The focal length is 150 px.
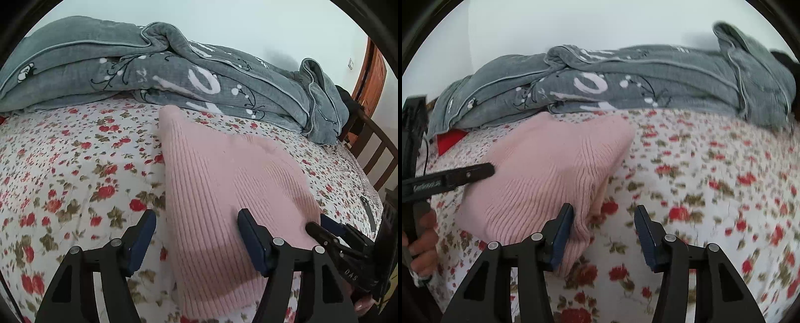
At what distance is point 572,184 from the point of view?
0.433 feet

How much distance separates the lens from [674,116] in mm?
328

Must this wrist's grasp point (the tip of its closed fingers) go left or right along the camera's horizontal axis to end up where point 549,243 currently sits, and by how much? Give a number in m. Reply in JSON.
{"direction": "left", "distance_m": 0.031}

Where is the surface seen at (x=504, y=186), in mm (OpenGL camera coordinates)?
(-102, -17, -133)

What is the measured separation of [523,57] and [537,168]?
0.605 m

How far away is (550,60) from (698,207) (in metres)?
0.578

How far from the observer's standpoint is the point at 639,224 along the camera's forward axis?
0.321 ft

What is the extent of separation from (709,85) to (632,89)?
0.218 metres

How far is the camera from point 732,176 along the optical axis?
15.1 centimetres

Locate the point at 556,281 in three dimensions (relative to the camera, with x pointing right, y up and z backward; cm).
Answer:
(-3.8, -9.0, -9.5)

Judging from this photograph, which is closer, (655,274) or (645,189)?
(655,274)

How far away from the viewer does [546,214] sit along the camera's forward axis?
0.382 feet

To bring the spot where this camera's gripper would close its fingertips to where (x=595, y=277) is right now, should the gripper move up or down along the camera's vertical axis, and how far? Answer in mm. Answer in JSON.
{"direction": "down", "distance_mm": 45}

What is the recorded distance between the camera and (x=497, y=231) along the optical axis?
0.094 m

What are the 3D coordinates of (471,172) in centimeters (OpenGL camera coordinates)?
(-14.6, -0.3, -12.3)

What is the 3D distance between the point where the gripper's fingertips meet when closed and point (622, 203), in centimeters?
3.2

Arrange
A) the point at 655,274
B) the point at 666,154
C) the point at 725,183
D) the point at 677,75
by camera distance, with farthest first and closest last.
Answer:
the point at 677,75 > the point at 666,154 > the point at 725,183 > the point at 655,274

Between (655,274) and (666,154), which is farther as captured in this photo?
(666,154)

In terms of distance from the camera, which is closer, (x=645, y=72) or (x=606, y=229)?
(x=606, y=229)

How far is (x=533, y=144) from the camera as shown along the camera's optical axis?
0.202 m

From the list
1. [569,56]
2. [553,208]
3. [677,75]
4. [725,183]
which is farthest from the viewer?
[569,56]

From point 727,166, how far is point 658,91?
277mm

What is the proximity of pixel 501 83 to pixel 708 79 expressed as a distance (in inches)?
25.89

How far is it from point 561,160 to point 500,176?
0.076 meters

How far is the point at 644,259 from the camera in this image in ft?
0.331

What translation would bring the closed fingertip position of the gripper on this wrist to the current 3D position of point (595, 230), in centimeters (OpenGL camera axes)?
(-0.9, -2.0, -0.4)

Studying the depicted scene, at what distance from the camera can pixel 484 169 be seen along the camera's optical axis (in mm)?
140
